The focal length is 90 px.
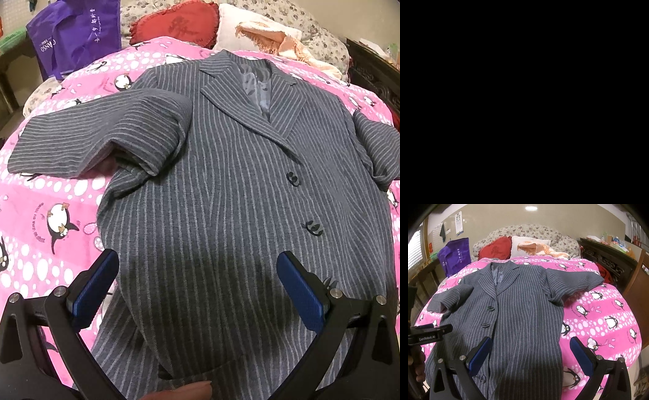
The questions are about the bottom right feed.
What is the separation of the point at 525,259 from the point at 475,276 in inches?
12.05

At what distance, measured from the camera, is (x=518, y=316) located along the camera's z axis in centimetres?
25.4

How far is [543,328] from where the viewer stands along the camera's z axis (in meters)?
0.22

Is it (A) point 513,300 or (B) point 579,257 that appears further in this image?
(B) point 579,257

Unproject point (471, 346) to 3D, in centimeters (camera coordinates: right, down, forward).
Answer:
(-13.1, 8.1, 17.0)

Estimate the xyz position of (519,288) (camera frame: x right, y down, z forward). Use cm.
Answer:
(-3.5, -8.1, 32.8)

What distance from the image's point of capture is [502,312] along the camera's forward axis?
26.0 cm

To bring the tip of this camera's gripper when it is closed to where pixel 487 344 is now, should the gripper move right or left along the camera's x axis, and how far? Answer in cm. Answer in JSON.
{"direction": "left", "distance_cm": 5.0}

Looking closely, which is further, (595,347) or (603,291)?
(603,291)

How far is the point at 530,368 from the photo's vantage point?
15.4 centimetres

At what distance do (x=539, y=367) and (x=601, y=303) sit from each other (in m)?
0.31

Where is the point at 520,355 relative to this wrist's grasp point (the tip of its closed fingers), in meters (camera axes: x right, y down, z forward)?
(-0.020, 0.055, 0.047)

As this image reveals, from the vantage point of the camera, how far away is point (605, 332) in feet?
0.66

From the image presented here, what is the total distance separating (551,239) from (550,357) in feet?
3.52

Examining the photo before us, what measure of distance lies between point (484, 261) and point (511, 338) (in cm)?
51.1

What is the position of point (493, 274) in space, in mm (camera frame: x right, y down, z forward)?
(-159, -166, 375)

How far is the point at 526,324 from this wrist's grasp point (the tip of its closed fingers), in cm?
10.3

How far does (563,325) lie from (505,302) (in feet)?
0.62

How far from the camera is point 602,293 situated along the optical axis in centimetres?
29.5

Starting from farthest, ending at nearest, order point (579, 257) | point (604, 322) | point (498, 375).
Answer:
point (579, 257) → point (604, 322) → point (498, 375)

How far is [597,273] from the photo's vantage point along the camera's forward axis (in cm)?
45.7

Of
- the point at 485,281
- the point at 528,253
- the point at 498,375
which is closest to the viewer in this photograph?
the point at 498,375

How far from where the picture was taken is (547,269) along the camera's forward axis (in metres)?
0.32

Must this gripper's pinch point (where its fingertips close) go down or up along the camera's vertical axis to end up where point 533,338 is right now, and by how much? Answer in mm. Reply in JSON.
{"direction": "down", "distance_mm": 25}

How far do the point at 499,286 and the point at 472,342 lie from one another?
23.4 centimetres

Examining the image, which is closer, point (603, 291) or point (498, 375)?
point (498, 375)

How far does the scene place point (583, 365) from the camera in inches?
2.74
